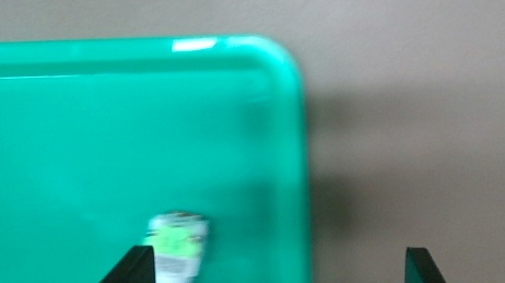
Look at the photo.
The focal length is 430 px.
1. Grasp planning: width of the green button seen at (168, 239)? No need to be exact.
2 centimeters
2. What is the real-world size of the green button seen at (168, 239) at its longest?
[A] 4 centimeters [B] 6 centimeters
A
